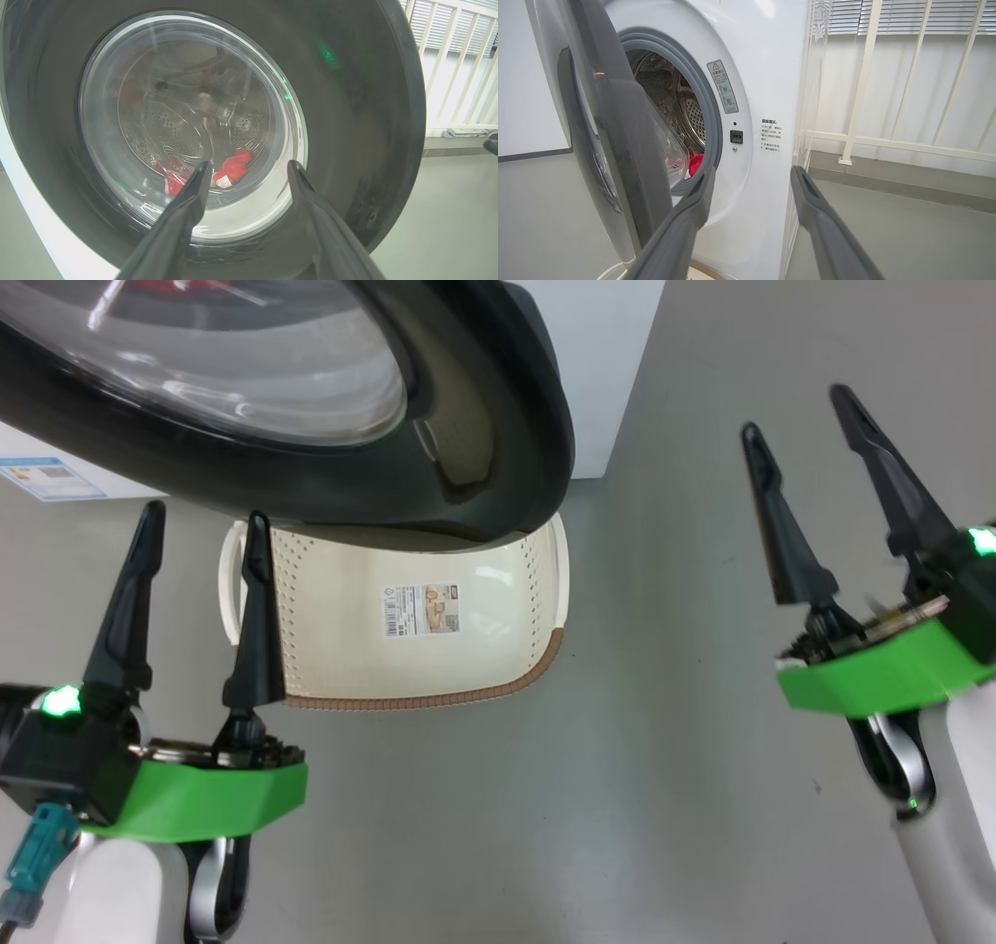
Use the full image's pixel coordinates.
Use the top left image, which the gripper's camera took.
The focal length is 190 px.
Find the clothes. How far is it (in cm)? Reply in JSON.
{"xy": [233, 167], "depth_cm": 41.0}
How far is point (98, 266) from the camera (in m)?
0.381
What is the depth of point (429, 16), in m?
1.087
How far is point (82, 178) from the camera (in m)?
0.292
